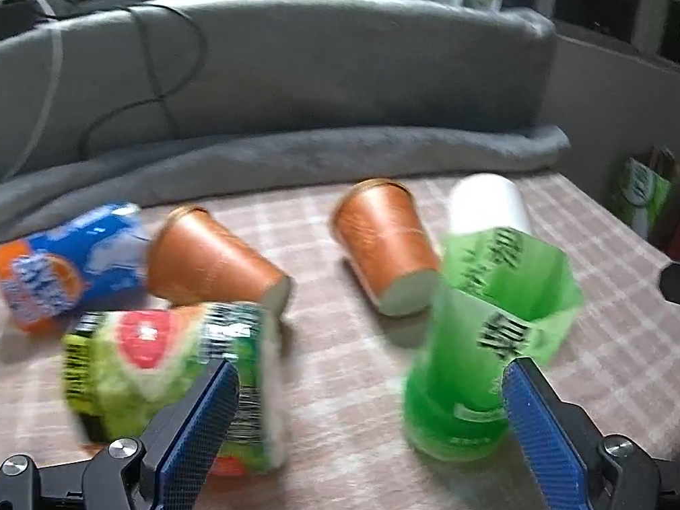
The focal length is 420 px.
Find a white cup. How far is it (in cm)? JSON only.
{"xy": [485, 202], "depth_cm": 30.9}
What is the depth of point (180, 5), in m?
0.32
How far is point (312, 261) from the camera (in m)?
0.34
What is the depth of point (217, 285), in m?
0.23
